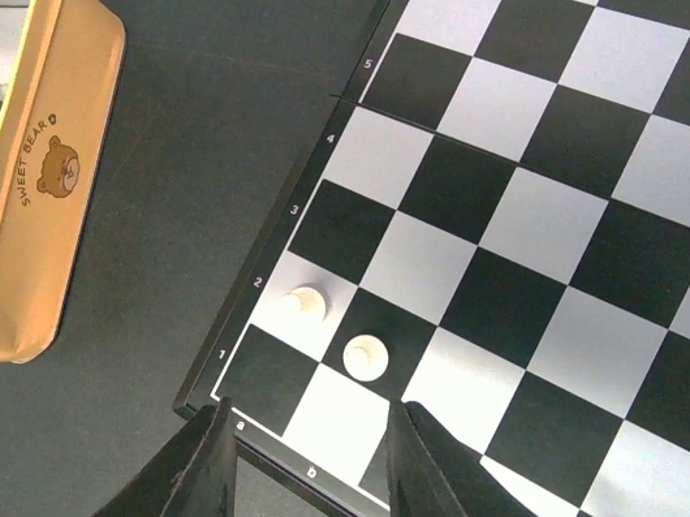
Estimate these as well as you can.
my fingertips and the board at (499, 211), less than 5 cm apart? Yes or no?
No.
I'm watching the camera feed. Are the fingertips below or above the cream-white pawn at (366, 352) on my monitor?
In the photo, the fingertips are below the cream-white pawn at (366, 352).
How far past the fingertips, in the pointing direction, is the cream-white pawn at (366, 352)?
7.3 cm in the pointing direction.
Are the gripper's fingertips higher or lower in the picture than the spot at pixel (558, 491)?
In the picture, the gripper's fingertips appear higher than the spot at pixel (558, 491).
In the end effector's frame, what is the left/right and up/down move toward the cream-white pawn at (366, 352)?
Shift 2.0 cm right and 3.7 cm down.
